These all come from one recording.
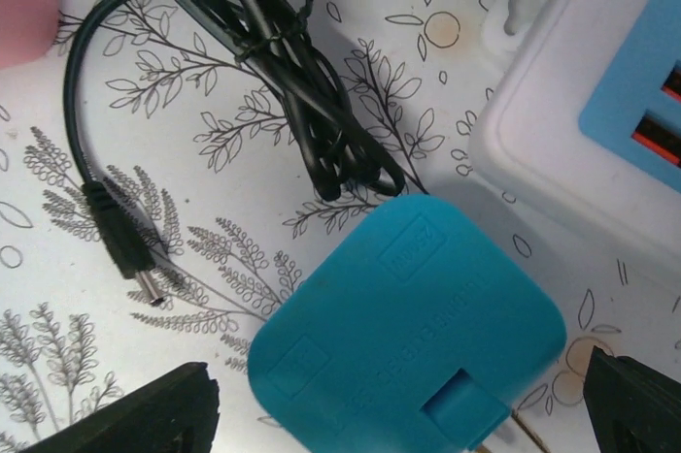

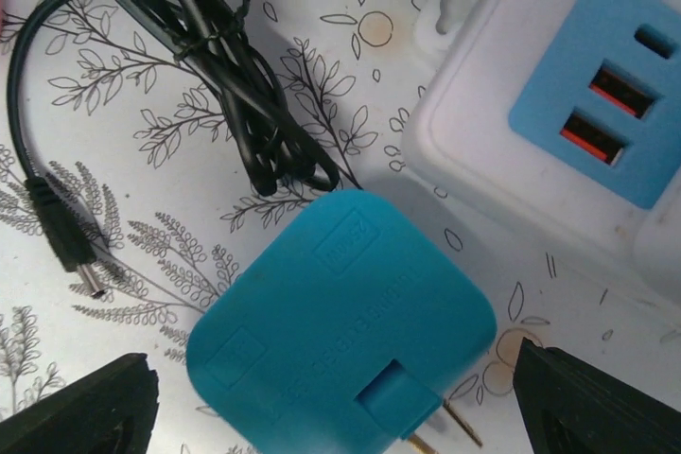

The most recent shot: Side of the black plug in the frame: left.
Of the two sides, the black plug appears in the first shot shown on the left.
